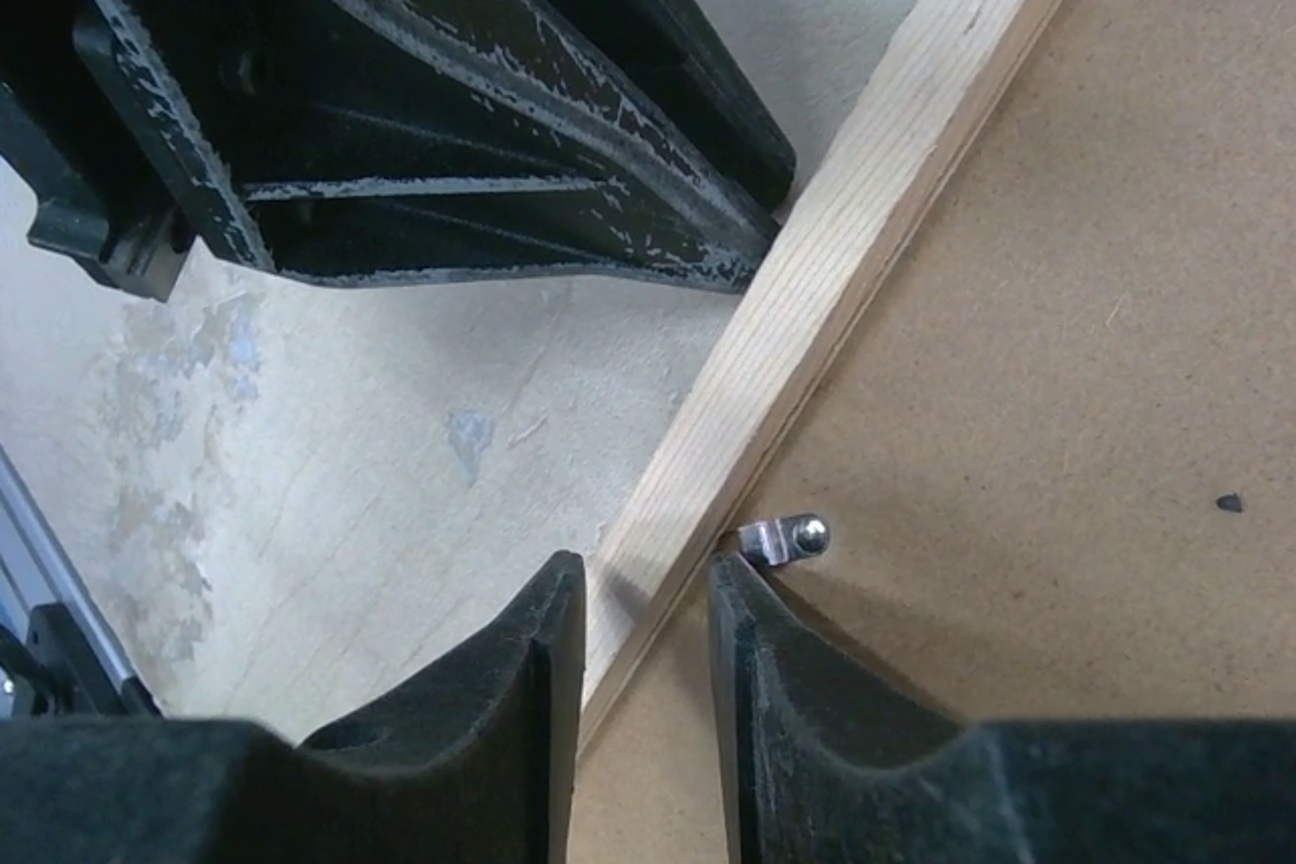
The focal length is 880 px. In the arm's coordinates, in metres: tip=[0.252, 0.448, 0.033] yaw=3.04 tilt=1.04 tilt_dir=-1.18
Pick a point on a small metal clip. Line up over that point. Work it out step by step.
Small metal clip: pixel (780, 542)
Going straight down, the gripper lands at: (660, 568)
Offset right in the image ~ 0.019 m
Offset up in the image ~ 0.005 m
Image right, in the arm's axes = (cos(yaw), sin(yaw)) = (cos(3.04), sin(3.04)) = (-0.995, 0.101)
Image up, in the arm's axes = (-sin(yaw), cos(yaw)) = (-0.101, -0.995)
Move = offset right * image right + offset up * image up = 0.019 * (-0.995, 0.101) + 0.005 * (-0.101, -0.995) = (-0.019, -0.003) m
Goal = tip + move = (0.252, 0.448) + (-0.019, -0.003) = (0.233, 0.445) m
Distance to move = sqrt((-0.019)**2 + (-0.003)**2) = 0.019 m
Lined up already (within 0.02 m)? 0.019 < 0.02, so yes
